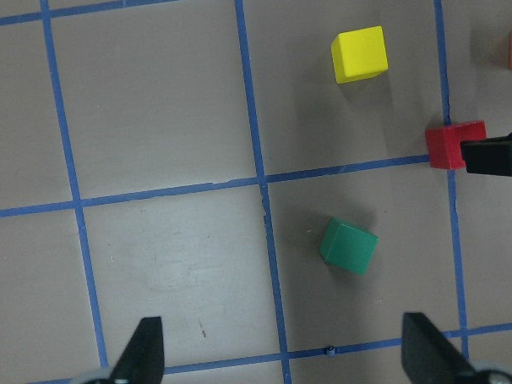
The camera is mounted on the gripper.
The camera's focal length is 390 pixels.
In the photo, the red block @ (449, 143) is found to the right of the gripper.
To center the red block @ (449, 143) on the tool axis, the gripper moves 21.4 centimeters right and 6.9 centimeters up.
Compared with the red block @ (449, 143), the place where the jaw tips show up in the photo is lower.
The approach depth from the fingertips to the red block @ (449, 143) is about 29.8 centimeters.
